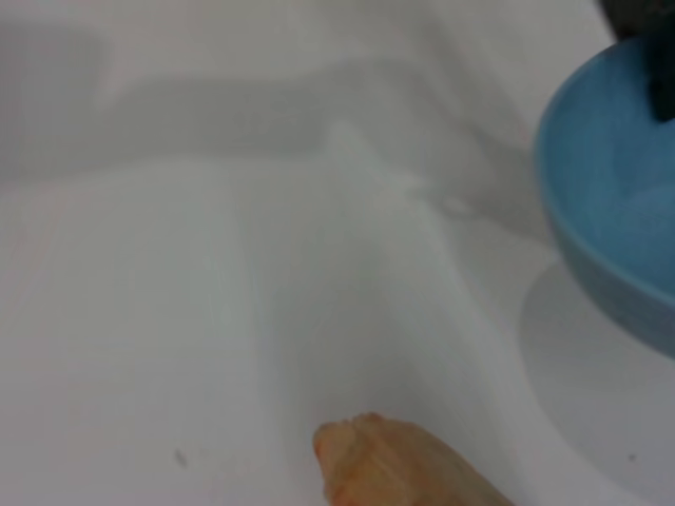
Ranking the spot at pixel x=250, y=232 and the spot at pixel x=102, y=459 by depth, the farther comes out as the spot at pixel x=250, y=232.
